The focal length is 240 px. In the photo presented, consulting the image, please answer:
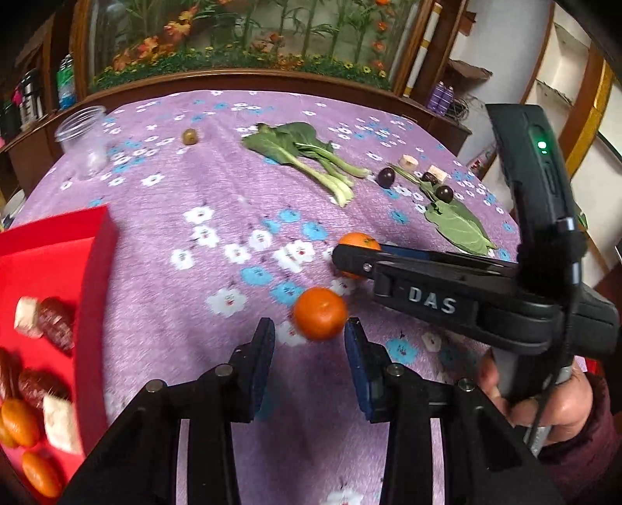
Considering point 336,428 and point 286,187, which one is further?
point 286,187

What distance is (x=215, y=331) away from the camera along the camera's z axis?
0.458 feet

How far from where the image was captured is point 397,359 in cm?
15.2

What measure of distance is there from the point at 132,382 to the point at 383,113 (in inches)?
29.07

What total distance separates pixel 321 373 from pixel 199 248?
0.130 m

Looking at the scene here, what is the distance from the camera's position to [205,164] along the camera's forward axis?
0.246m

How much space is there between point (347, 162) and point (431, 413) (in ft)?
1.047

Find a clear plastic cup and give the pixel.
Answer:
(84,136)

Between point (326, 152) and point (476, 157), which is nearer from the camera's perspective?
point (326, 152)

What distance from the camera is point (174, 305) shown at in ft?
0.469

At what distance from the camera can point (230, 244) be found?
0.608ft

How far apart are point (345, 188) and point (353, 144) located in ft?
0.565

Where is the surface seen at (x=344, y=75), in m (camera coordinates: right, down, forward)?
(0.191, -1.036, 1.023)

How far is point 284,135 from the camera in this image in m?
0.279

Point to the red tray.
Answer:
[58,249]

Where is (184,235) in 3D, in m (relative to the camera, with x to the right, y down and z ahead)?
(-0.106, -0.022, 0.181)

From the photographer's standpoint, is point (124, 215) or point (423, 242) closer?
point (124, 215)

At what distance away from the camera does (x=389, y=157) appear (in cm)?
37.0

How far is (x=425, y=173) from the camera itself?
0.331 metres
